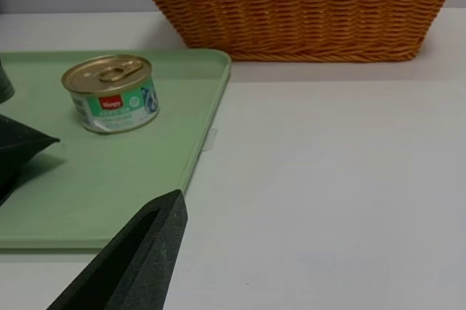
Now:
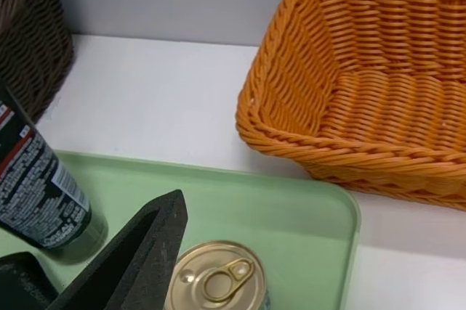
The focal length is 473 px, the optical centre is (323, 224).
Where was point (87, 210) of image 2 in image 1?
out of view
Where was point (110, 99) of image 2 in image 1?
[20, 36]
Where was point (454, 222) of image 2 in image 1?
[305, 67]
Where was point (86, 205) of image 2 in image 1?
out of view
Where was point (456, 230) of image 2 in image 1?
[307, 70]
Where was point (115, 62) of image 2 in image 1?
[27, 21]
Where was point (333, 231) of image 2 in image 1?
[210, 76]
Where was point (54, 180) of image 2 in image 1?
out of view
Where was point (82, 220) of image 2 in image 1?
out of view
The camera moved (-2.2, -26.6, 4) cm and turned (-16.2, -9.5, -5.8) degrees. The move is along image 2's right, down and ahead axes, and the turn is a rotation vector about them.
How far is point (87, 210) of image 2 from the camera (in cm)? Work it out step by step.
Match in image 1: out of view, so can't triangulate
Depth by eye ~ 33.6 cm
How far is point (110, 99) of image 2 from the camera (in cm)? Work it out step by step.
Match in image 1: (20, 36)
Lens distortion: small
With the camera's turn undone = (20, 36) rotated by (16.2, 9.5, 5.8) degrees = (108, -146)
Parallax in y = -146 - 99 = -245 px
Pixels from centre = -146 - 224 = -370 px
Depth = (focal length * move down - pixels from centre * move ahead) / parallax = (473 * (-26.6) - (-370) * 4) / (-245) = (-12581.8 - (-1480)) / (-245) = -11101.8 / (-245) = 45.3 cm
